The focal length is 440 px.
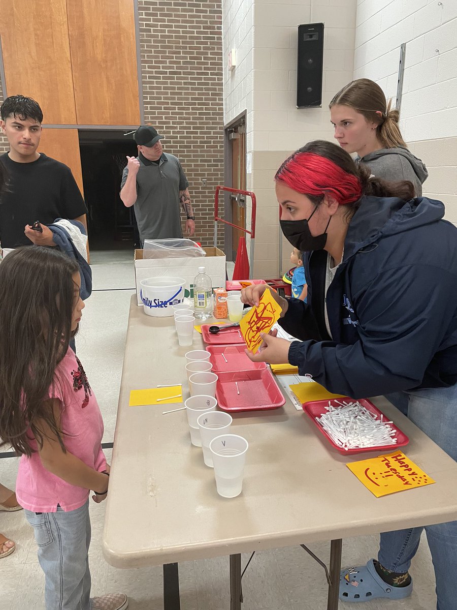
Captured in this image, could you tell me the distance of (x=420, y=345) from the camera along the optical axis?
43.3 inches

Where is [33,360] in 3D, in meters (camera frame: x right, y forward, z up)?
(-0.50, 1.12, -0.14)

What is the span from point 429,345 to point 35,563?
1768 mm

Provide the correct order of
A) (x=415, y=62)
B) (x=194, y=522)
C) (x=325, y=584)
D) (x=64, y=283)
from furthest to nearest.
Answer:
(x=415, y=62) → (x=325, y=584) → (x=64, y=283) → (x=194, y=522)

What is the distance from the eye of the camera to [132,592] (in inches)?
66.2

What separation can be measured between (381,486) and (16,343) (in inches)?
37.8

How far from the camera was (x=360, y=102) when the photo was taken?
223cm

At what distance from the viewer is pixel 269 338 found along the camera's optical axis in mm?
1337

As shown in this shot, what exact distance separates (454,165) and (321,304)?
1928 mm

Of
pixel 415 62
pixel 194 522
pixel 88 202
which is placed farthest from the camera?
pixel 88 202

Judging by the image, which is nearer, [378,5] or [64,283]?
[64,283]

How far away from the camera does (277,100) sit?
4.56 m

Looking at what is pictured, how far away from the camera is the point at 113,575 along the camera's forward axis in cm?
176

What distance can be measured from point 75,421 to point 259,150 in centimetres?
402

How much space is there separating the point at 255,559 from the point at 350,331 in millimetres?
1087

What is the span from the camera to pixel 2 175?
81.9 inches

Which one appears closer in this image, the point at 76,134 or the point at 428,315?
the point at 428,315

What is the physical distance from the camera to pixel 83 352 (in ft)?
12.6

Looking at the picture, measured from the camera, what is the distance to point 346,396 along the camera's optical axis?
1.39 m

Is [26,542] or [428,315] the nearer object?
[428,315]

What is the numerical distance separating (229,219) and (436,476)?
652cm

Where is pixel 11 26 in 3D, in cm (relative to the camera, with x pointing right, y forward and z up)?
(-317, 639, 405)

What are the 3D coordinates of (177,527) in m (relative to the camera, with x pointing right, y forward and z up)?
(-0.11, 0.92, -0.47)
